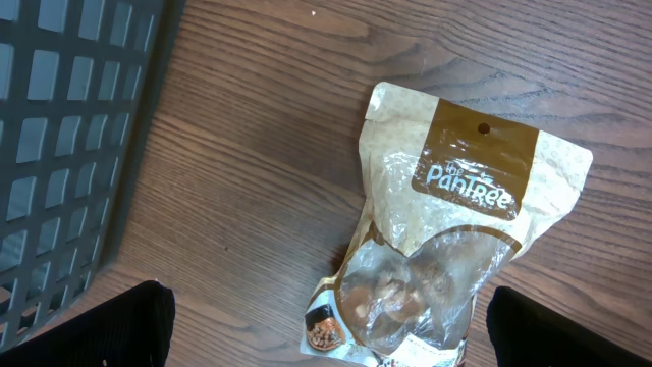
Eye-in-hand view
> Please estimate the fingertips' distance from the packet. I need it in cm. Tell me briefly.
Straight-line range from the fingertips to the packet: 15.4 centimetres.
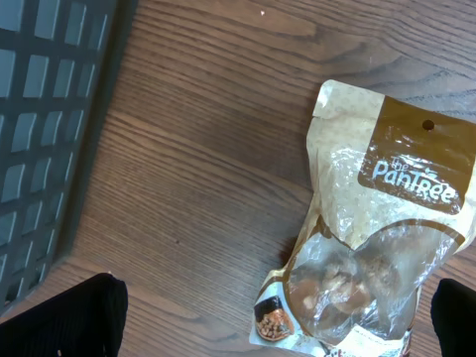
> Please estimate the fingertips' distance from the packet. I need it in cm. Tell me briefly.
Straight-line range from the fingertips to the packet: 15.4 centimetres.
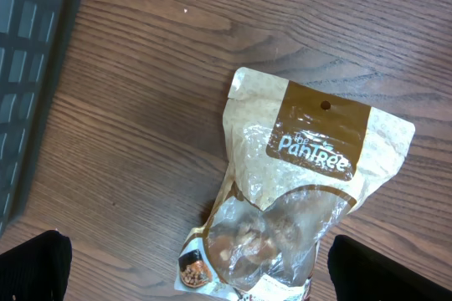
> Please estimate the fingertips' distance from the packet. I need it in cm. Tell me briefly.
Straight-line range from the fingertips to the packet: 15.4 centimetres.
